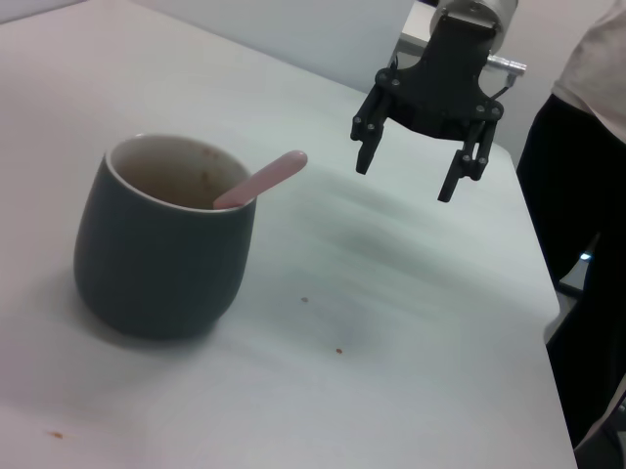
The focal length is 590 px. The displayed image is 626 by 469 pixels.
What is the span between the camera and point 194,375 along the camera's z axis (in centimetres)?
30.8

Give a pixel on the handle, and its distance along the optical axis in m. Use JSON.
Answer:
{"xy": [263, 181], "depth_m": 0.281}

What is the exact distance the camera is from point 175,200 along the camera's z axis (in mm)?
349

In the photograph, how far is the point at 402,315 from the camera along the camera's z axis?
0.413 m

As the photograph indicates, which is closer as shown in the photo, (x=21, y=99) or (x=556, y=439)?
(x=556, y=439)

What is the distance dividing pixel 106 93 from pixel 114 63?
0.270ft

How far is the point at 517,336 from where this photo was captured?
0.436 meters

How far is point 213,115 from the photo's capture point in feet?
1.939

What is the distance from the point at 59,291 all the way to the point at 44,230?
5.7 centimetres

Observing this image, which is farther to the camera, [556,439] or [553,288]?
[553,288]

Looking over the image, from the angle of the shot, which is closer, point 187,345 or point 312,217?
point 187,345

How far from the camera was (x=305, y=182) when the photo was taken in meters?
0.535

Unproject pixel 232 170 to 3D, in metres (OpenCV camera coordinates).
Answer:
(-0.041, -0.037, 0.330)

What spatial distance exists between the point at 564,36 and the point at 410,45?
2.174 feet

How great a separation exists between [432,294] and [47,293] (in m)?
0.264

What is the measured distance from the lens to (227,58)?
0.751 m

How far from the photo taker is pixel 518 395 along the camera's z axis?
380 millimetres

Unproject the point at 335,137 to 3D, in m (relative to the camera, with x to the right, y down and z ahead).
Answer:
(0.032, -0.109, 0.650)
